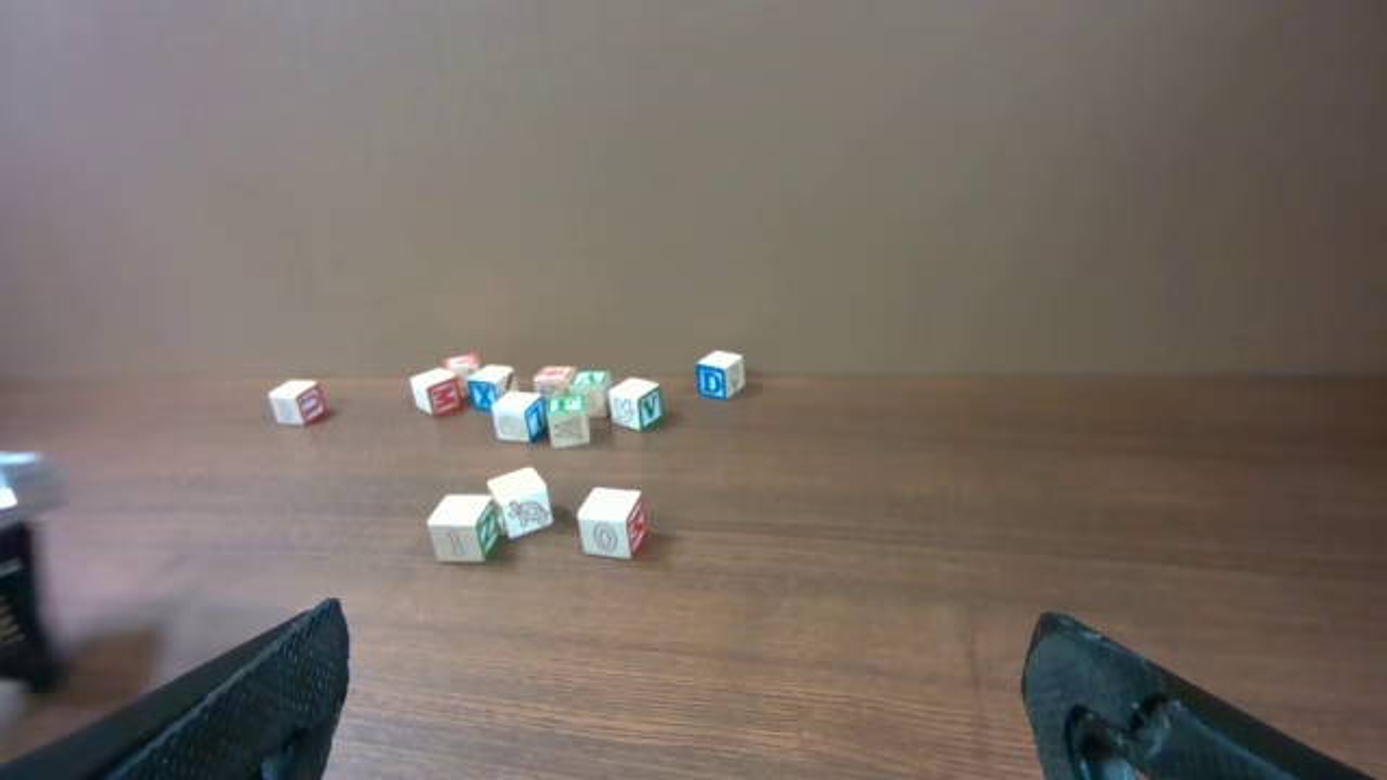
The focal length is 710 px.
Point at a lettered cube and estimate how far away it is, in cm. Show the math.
Pixel: (464, 521)
Endpoints: (430, 528), (497, 528)
Size in the image = 497 - 430 = 67 px
Actual size ≈ 3.8 cm
Depth = focal length * actual size / size in the image = 710 * 3.8 / 67 = 40.3 cm
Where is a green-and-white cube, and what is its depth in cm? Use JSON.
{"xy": [571, 432], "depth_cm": 54.7}
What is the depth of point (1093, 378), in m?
0.576
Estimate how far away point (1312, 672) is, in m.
0.303
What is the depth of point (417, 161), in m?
0.608
